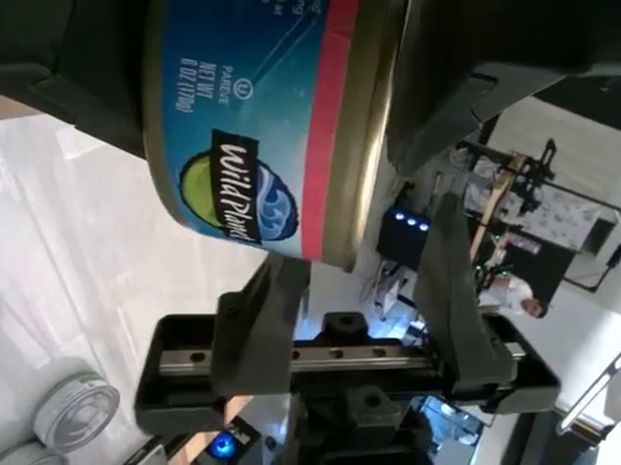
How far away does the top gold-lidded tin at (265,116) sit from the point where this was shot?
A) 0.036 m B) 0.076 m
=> B
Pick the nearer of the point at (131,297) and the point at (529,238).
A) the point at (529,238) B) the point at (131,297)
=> B
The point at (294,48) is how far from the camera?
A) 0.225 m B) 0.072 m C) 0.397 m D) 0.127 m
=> B
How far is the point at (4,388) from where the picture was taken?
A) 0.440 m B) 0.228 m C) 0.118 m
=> A
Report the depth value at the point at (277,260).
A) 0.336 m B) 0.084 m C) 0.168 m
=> C
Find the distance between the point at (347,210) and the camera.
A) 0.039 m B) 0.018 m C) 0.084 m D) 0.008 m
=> C
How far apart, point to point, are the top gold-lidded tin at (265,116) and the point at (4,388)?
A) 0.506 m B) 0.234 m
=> A
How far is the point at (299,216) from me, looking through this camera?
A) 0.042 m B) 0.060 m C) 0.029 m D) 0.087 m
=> D
